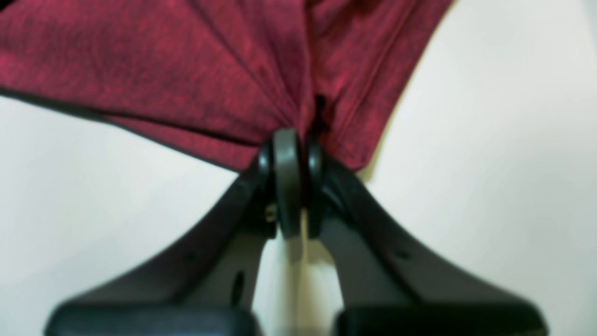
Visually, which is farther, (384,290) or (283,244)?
(283,244)

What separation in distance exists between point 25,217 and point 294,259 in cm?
11.1

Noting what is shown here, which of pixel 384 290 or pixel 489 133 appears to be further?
pixel 489 133

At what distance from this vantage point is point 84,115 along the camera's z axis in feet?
0.355

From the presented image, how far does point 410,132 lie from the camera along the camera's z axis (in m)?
0.124

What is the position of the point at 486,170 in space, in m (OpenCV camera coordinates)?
(0.096, 0.001, 0.130)

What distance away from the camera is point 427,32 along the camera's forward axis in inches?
5.03

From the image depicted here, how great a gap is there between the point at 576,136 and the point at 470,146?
6.6 cm

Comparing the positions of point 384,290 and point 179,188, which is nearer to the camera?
point 384,290

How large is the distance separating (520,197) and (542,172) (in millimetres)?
19

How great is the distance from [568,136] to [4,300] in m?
0.277

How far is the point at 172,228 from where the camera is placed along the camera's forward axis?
0.110 metres

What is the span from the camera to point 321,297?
0.117 meters

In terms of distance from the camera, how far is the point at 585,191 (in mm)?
138

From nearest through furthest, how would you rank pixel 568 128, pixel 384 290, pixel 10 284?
1. pixel 384 290
2. pixel 10 284
3. pixel 568 128

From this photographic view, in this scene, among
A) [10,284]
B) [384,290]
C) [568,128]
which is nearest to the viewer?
[384,290]

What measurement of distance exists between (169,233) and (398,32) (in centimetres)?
14.4

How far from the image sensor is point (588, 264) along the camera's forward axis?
13.8cm

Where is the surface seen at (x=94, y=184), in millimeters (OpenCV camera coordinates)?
(-85, 7, 105)

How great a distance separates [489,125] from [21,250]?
0.719 ft

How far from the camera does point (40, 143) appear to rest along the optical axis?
0.103 metres

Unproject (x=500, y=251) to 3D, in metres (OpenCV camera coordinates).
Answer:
(0.103, 0.043, 0.130)

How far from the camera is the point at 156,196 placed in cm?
10.9
